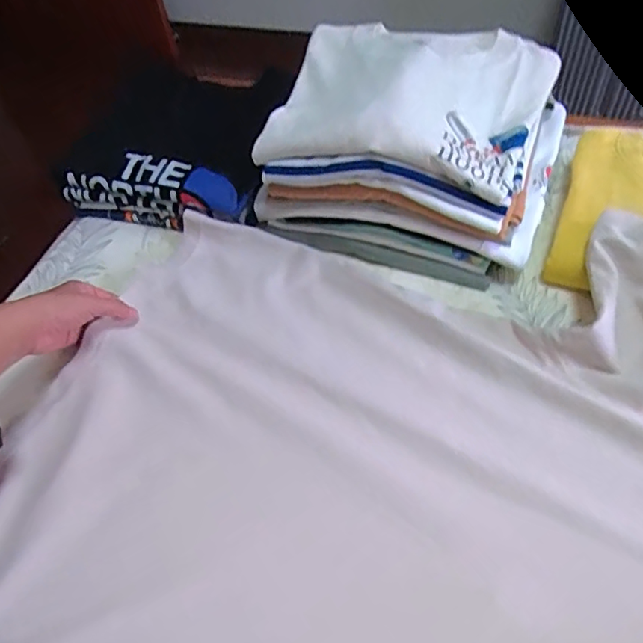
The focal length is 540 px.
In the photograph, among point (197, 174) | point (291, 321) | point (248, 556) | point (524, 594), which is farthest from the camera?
point (197, 174)

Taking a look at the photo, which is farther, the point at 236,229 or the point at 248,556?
the point at 236,229

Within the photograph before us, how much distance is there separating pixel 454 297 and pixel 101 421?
0.389m

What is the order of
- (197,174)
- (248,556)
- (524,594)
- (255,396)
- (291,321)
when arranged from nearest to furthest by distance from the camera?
(524,594), (248,556), (255,396), (291,321), (197,174)

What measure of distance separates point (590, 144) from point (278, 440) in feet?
1.701

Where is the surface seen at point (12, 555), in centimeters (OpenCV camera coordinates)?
(-26.6, 20.2, 46.5)

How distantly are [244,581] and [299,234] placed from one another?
1.276 feet

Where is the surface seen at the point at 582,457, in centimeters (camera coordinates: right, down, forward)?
(22.6, 11.8, 46.9)

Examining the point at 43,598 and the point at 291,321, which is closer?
the point at 43,598

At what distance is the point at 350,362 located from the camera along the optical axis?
0.540 meters

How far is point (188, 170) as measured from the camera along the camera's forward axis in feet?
2.284

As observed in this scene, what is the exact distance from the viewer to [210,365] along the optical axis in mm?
558

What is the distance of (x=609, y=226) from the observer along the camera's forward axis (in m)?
0.552

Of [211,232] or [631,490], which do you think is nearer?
[631,490]

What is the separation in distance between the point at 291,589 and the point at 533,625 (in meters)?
0.185

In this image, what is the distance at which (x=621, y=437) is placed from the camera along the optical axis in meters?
0.475

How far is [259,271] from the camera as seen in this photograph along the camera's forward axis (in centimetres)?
64.2

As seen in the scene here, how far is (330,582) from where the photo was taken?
43.5cm

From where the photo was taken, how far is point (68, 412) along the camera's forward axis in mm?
538

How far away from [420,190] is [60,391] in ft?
1.383

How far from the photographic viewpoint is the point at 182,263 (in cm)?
67.3

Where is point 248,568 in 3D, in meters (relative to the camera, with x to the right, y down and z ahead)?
(-0.061, 0.205, 0.449)

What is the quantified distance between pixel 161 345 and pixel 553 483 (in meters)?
0.401
